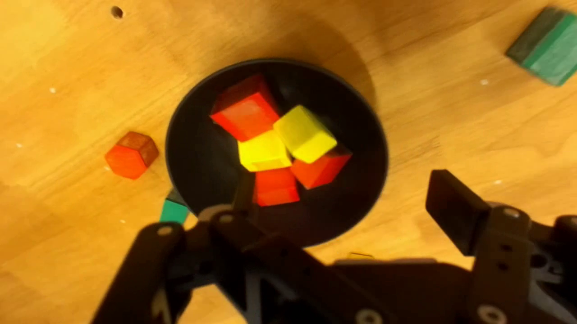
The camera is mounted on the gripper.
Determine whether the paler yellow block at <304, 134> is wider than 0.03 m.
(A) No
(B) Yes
B

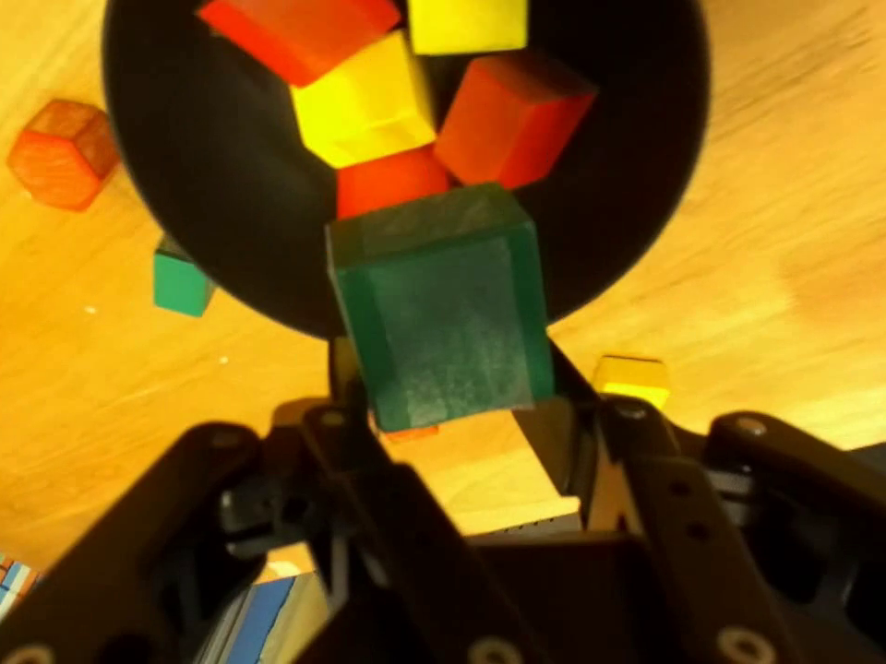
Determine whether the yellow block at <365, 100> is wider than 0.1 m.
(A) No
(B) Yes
A

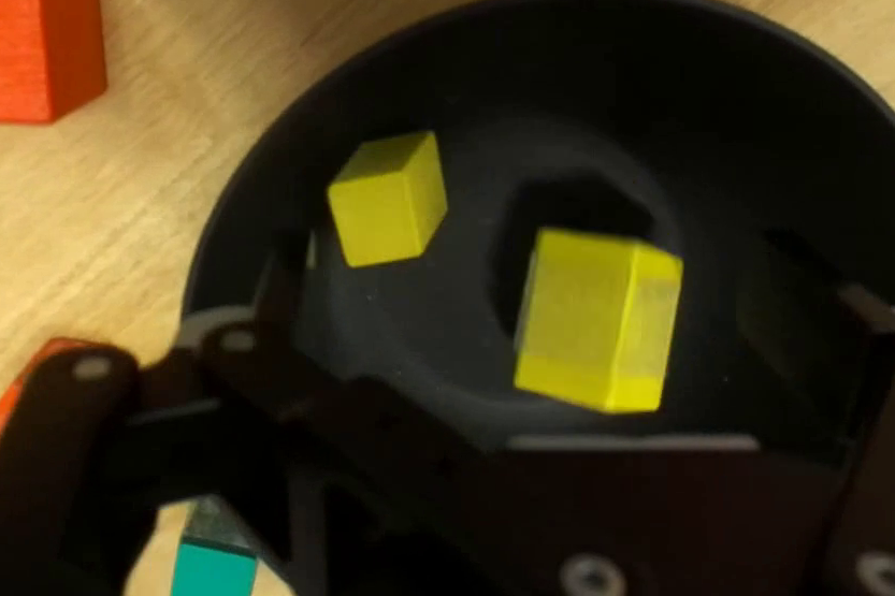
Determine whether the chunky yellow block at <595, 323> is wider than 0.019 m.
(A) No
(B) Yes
B

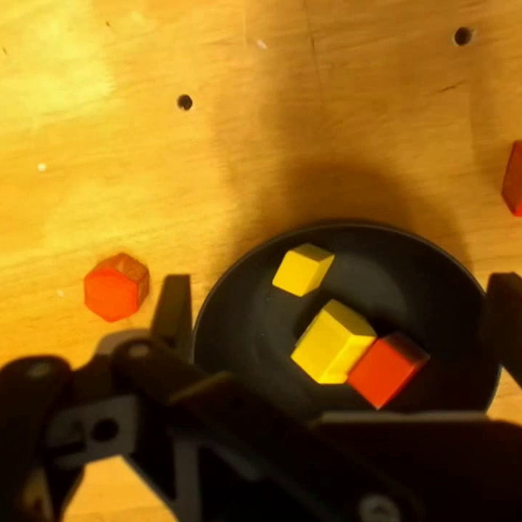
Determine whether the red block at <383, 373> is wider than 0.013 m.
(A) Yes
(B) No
A

